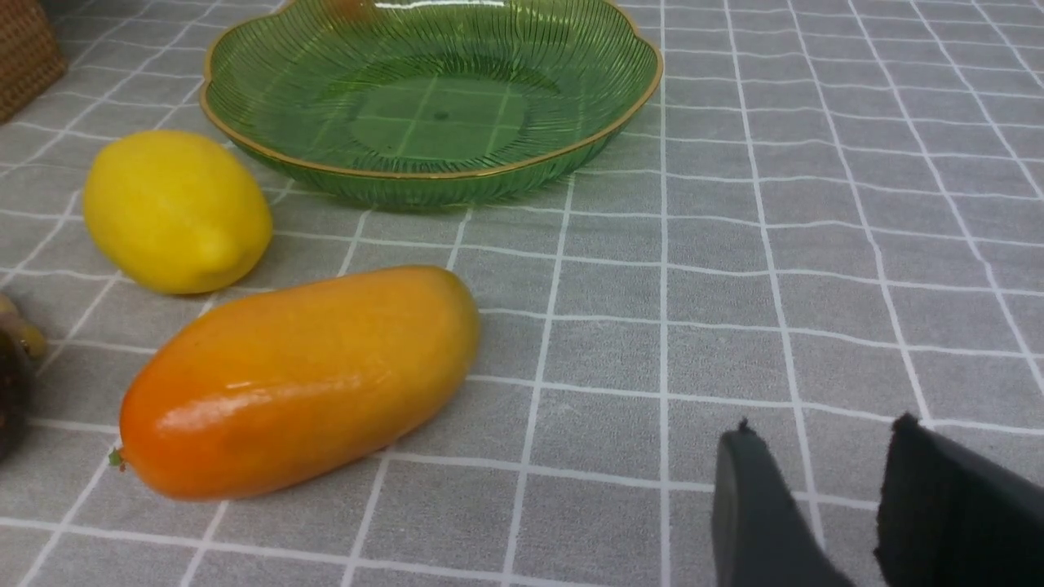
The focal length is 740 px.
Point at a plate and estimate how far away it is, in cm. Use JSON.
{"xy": [422, 104], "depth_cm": 44.3}
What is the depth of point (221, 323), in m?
0.227
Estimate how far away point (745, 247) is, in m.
0.349
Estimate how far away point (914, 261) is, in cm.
34.2
